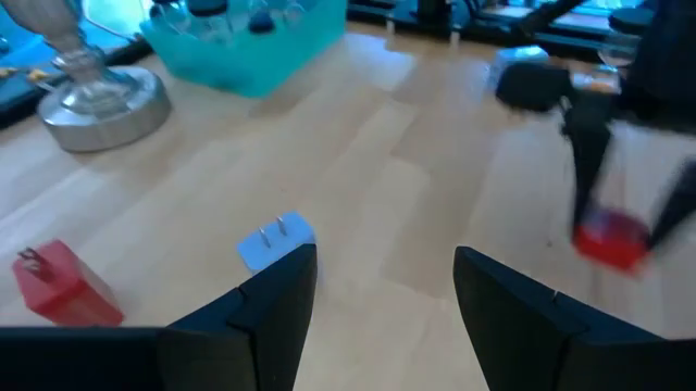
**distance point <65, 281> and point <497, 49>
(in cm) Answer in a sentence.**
I get 57 cm.

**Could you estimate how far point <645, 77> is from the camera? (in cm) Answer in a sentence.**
It's roughly 19 cm from the lens.

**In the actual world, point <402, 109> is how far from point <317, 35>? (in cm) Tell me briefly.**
Best guess: 19 cm.

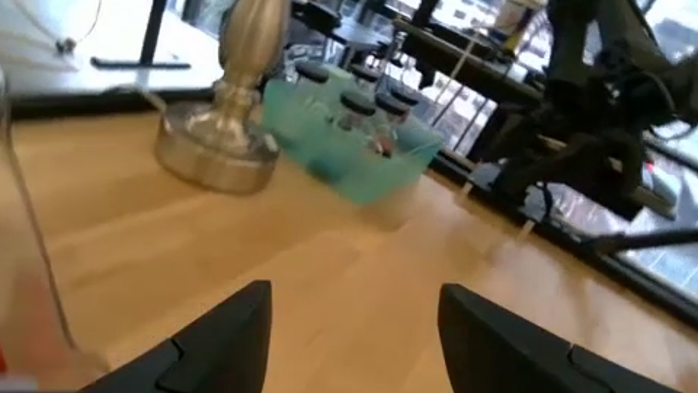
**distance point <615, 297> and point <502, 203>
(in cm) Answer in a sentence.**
I get 20 cm.

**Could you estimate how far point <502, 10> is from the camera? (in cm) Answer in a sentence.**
It's roughly 148 cm from the lens.

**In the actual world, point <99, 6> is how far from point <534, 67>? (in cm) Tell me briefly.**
Best guess: 344 cm.

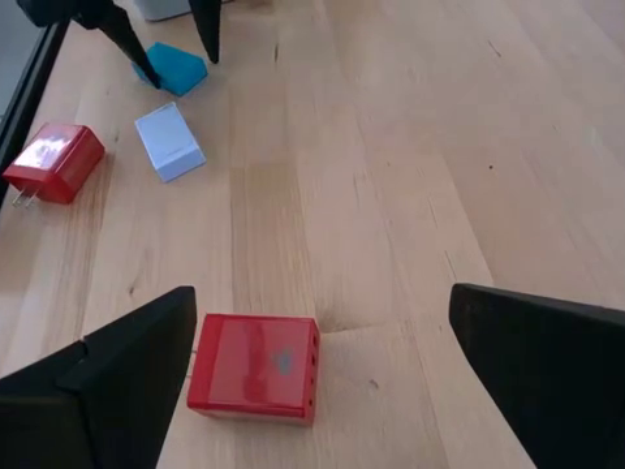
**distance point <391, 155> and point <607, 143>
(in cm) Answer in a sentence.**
I get 13 cm.

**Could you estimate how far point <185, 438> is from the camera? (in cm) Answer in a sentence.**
It's roughly 20 cm from the lens.

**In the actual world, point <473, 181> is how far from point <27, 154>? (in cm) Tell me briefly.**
Best guess: 31 cm.

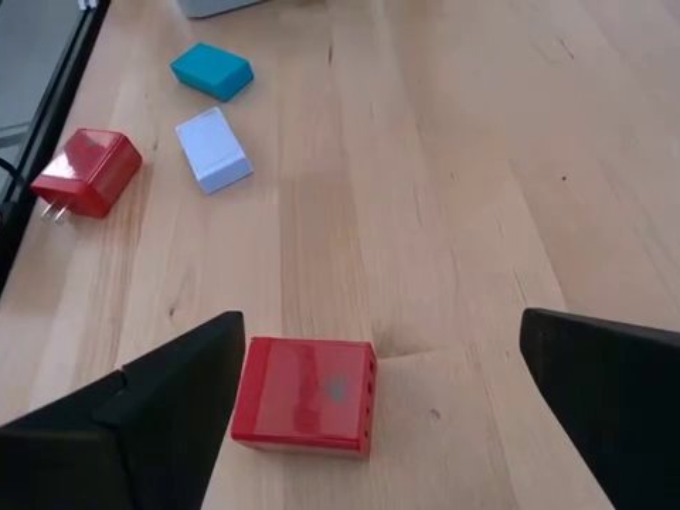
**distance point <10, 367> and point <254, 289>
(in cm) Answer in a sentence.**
I get 15 cm.

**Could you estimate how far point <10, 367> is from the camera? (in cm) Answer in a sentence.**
It's roughly 26 cm from the lens.

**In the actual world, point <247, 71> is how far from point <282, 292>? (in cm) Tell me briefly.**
Best guess: 20 cm.

